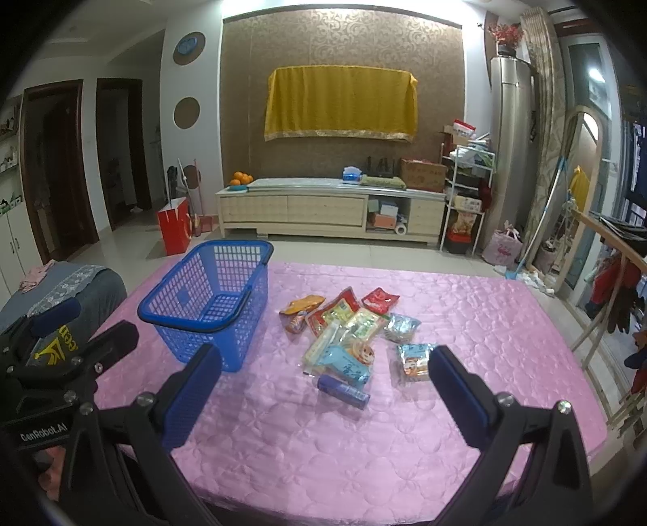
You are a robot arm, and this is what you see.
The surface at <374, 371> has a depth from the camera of 1.3 ft.
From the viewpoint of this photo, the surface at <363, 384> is 1.1 ft away.
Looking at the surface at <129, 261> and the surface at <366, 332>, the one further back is the surface at <129, 261>.
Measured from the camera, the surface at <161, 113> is 5.3 ft away.
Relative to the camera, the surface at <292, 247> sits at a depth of 5.7 ft.
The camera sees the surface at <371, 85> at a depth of 4.7 ft.
